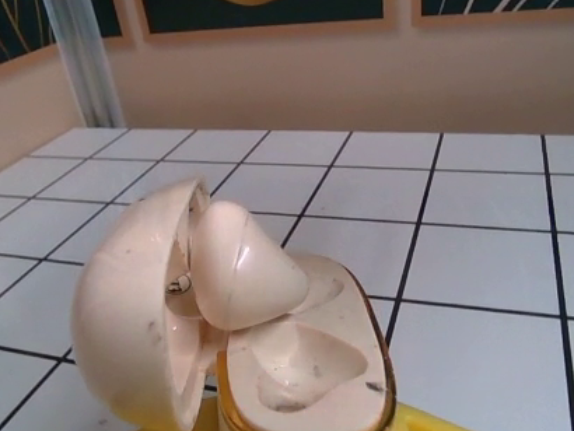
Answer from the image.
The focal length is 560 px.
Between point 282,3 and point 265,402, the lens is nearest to point 265,402.
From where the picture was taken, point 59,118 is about 75.5 centimetres away.
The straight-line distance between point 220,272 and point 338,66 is 63.4 centimetres.
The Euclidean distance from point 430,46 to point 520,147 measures 16.1 centimetres.
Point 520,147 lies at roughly 54.9 centimetres from the camera.
